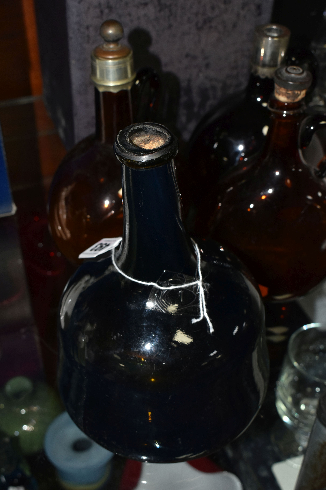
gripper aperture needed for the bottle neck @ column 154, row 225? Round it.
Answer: The bottle neck @ column 154, row 225: about 4 centimeters.
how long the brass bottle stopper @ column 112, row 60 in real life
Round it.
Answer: close to 6 centimeters
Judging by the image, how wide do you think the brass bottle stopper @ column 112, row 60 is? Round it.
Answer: It measures about 3 centimeters.
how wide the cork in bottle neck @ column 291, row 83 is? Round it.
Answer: Around 3 centimeters across.
